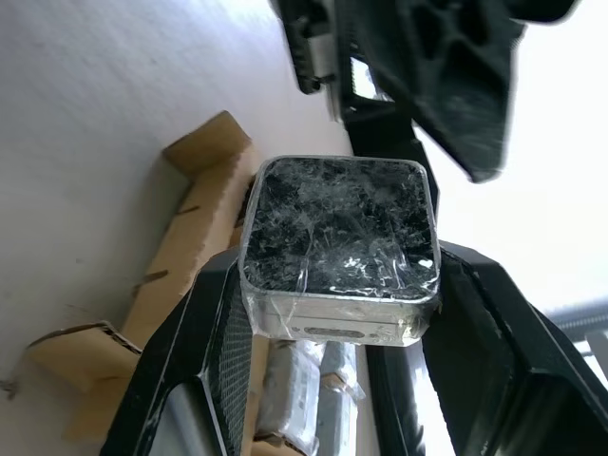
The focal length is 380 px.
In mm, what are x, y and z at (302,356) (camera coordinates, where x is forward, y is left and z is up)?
(200, -1, -70)

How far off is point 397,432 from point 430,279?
0.297 meters

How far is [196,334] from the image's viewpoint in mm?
64

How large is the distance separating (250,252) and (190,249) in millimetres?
98

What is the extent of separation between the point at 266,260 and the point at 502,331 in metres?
0.046

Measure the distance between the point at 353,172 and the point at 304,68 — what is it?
51mm

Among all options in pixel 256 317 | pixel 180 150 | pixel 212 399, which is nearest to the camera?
pixel 212 399

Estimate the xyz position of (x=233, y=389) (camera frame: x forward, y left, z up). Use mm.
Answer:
(69, 12, -30)

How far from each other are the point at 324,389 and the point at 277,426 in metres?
0.064

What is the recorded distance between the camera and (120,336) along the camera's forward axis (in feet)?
0.383

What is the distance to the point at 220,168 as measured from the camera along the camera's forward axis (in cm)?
21.9

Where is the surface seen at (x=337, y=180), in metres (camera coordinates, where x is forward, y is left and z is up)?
(0.093, -0.009, 0.011)

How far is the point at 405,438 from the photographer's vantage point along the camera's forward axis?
1.031 feet

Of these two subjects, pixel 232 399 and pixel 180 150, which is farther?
pixel 180 150

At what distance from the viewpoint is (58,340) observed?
119mm

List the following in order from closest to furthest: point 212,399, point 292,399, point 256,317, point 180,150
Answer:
point 212,399, point 256,317, point 292,399, point 180,150

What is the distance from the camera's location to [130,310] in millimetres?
167

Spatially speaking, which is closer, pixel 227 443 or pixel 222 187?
pixel 227 443

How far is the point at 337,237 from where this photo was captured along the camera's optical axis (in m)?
0.084

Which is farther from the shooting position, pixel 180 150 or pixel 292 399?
pixel 180 150

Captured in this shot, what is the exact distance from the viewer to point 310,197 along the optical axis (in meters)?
0.091

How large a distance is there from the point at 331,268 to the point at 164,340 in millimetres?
35

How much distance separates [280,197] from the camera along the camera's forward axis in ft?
0.299
